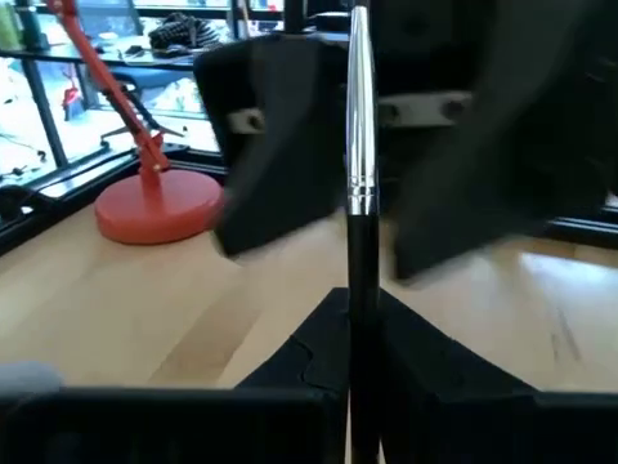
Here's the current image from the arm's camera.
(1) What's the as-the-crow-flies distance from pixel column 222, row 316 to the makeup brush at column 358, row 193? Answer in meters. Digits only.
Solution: 0.300
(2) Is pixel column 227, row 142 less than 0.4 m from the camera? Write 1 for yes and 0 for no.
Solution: 1
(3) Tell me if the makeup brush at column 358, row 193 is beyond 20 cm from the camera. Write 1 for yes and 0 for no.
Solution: 0
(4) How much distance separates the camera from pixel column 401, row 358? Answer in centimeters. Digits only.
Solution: 6.8
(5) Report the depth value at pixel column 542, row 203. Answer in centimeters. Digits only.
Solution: 10.8
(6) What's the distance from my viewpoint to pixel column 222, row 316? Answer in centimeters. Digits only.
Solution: 36.2
